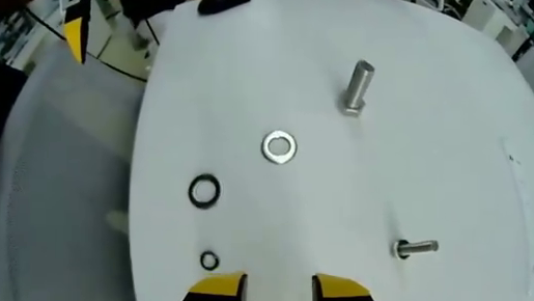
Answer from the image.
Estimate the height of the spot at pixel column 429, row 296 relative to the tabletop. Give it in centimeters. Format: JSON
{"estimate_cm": 0.0}
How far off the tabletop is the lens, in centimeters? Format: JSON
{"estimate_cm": 19.6}
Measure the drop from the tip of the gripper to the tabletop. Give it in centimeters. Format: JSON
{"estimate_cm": 5.8}
